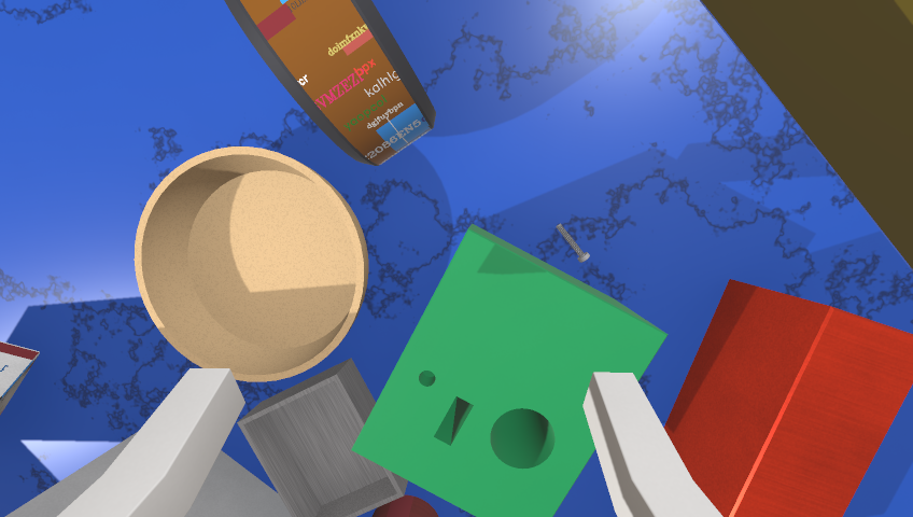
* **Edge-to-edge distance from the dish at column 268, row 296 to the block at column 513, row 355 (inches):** 1.0
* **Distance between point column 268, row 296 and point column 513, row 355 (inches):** 5.2
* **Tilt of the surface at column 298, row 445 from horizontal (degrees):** 0
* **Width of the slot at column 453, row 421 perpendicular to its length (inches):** 0.3
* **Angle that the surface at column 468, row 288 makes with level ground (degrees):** 0
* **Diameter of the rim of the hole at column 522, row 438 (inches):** 0.9
